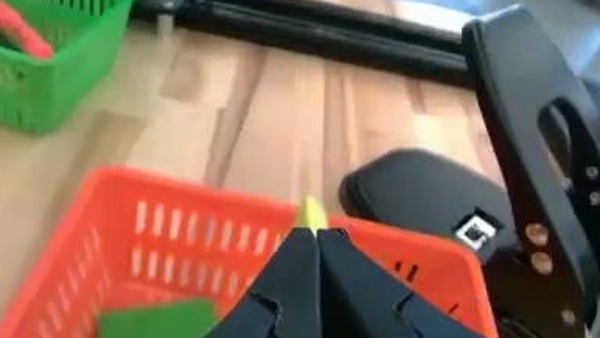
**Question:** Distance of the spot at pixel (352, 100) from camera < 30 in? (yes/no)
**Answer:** yes

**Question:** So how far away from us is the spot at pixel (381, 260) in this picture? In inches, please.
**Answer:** 8.1 in

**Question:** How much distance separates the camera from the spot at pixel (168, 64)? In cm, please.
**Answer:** 36.3 cm

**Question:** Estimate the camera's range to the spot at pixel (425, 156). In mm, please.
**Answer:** 322 mm

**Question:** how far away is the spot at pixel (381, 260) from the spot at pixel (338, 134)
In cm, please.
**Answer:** 15.0 cm

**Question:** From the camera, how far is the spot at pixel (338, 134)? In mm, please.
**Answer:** 344 mm

